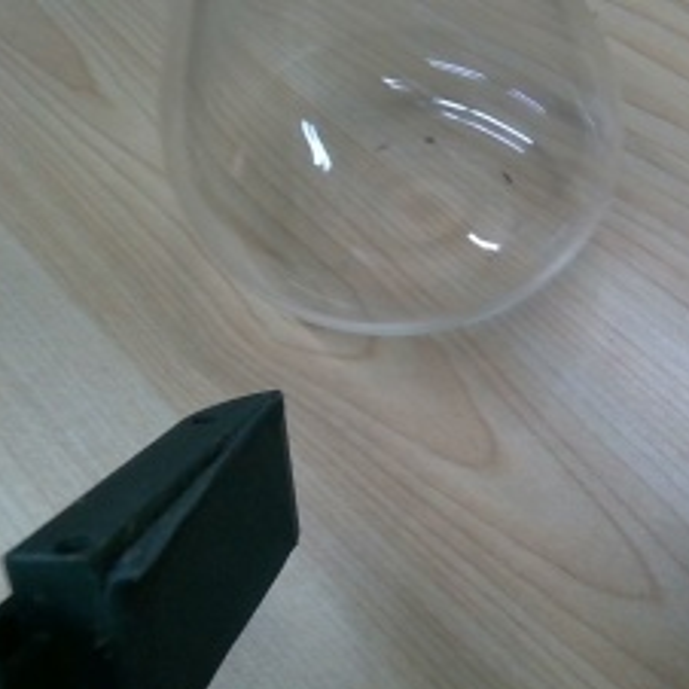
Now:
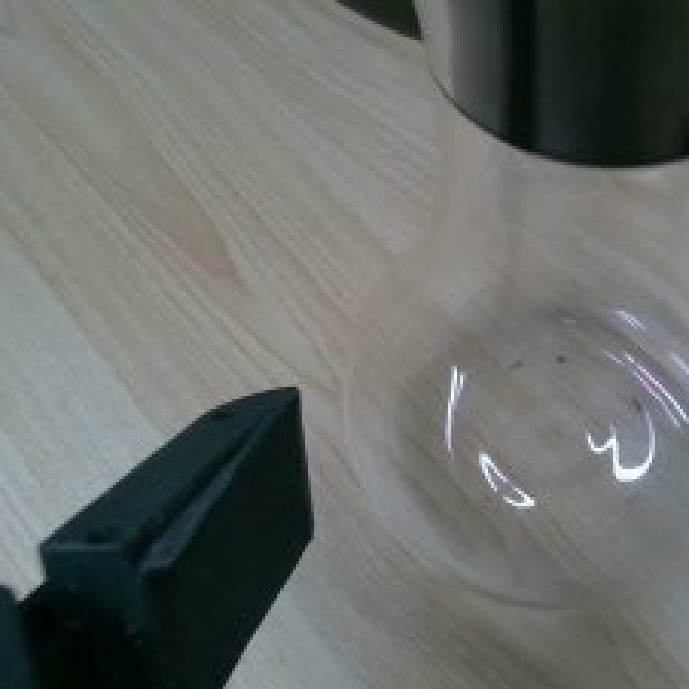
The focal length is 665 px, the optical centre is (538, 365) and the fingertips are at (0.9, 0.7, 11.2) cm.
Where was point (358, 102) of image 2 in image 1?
out of view
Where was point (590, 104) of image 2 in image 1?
out of view
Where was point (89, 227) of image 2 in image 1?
out of view
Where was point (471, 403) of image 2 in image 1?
[333, 183]
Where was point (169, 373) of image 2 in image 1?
[21, 176]
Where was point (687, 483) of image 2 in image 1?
[547, 239]
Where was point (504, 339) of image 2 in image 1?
[367, 123]
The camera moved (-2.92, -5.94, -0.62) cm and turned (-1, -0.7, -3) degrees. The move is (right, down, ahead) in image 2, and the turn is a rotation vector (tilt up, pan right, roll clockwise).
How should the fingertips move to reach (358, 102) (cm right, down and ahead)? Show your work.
Same point in image 1: out of view, so can't triangulate
Estimated depth ≈ 21.9 cm
Right of the camera = (x - centre x) · depth / focal length = (358 - 538) · 21.9 / 665 = -5.9 cm
Down from the camera = (y - centre y) · depth / focal length = (102 - 365) · 21.9 / 665 = -8.7 cm
From the fingertips = (right, down, depth) - fingertips = (-5.9, -8.7, 21.9) - (0.9, 0.7, 11.2) = (-6.8, -9.4, 10.7) cm
Between the fingers? no
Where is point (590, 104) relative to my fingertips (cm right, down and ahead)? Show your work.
Same point in image 1: out of view, so can't triangulate
Estimated depth ≈ 9.2 cm
Right of the camera = (x - centre x) · depth / focal length = (590 - 538) · 9.2 / 665 = 0.7 cm
Down from the camera = (y - centre y) · depth / focal length = (104 - 365) · 9.2 / 665 = -3.6 cm
From the fingertips = (right, down, depth) - fingertips = (0.7, -3.6, 9.2) - (0.9, 0.7, 11.2) = (-0.2, -4.3, -2.0) cm
Between the fingers? no
